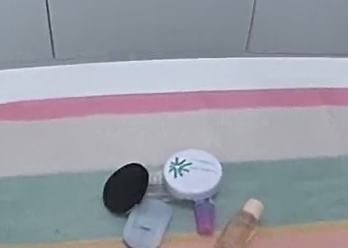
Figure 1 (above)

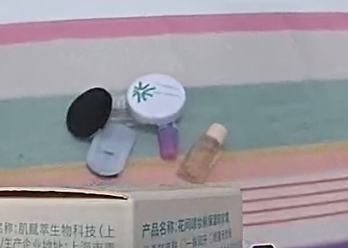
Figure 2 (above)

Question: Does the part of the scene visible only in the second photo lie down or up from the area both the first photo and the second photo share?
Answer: down

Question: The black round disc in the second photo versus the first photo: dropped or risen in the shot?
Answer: risen

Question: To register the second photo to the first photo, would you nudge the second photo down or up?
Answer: down

